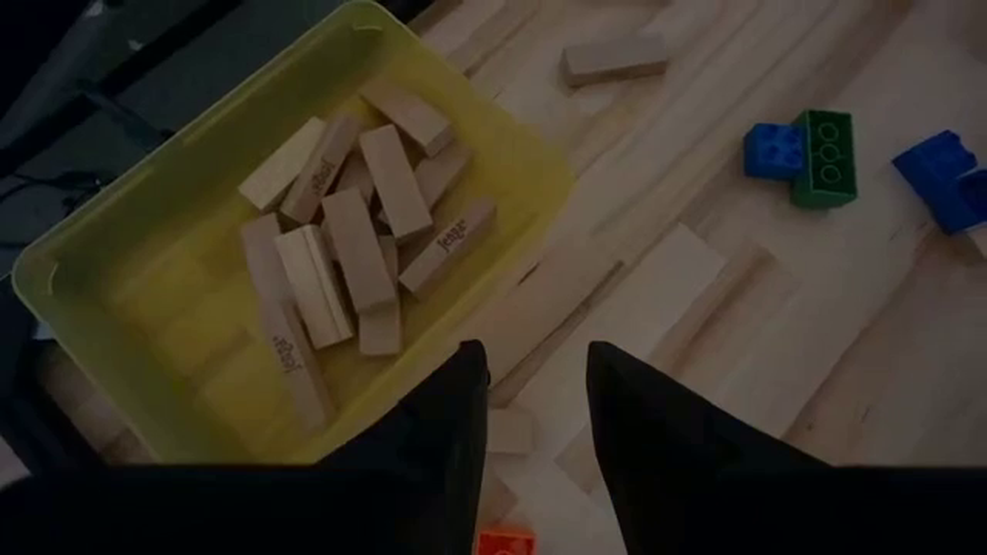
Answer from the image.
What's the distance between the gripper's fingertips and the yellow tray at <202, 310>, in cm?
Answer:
The yellow tray at <202, 310> is 28.8 cm away.
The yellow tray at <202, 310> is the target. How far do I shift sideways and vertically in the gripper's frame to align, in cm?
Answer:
You'd move 20.0 cm left and 7.0 cm down.
